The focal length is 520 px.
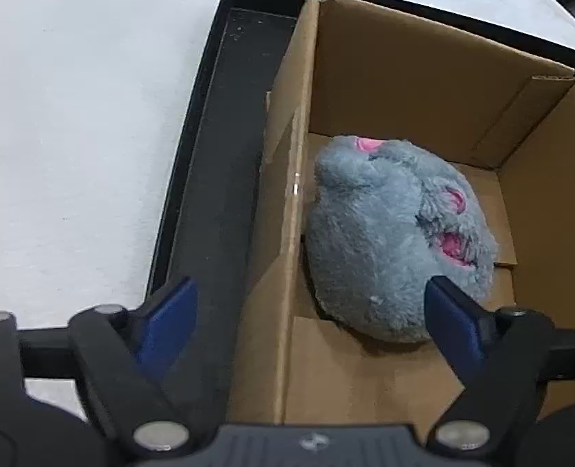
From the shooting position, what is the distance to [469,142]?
0.270 metres

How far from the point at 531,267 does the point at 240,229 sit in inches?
5.90

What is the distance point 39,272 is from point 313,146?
155 mm

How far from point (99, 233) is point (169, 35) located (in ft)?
0.495

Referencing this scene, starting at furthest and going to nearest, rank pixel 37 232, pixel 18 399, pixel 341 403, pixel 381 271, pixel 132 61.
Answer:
pixel 132 61, pixel 37 232, pixel 341 403, pixel 381 271, pixel 18 399

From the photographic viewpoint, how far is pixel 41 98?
278 millimetres

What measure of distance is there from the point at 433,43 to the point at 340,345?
14.3 cm

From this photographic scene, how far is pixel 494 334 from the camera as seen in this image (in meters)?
0.097

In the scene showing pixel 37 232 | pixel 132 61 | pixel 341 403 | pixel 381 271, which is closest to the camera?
pixel 381 271

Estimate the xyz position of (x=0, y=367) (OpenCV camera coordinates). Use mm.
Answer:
(-48, 24, 75)

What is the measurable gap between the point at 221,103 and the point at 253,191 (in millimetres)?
61

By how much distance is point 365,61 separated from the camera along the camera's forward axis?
0.232 m

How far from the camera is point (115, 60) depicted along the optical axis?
30.1 centimetres

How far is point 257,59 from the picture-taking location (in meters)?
0.313

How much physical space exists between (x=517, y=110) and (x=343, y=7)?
0.365 ft

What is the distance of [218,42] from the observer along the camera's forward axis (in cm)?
30.4

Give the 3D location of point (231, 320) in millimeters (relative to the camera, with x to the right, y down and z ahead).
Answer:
(-26, 41, 235)

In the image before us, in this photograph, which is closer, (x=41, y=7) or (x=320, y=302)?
(x=320, y=302)

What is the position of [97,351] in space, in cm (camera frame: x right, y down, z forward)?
(-3.2, 2.1, 8.2)

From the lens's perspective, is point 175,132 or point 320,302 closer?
point 320,302

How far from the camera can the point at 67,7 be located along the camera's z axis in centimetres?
31.8

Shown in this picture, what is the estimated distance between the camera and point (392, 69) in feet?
0.770

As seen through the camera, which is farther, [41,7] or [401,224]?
[41,7]
